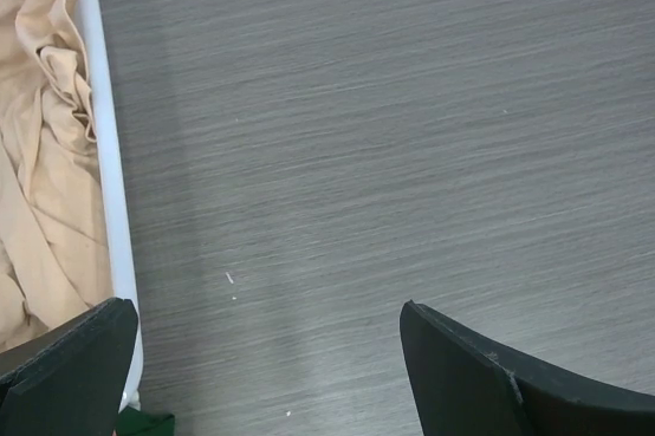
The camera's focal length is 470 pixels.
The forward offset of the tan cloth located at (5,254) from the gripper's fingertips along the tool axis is 135 mm.
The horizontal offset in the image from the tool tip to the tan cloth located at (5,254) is 195 mm left.
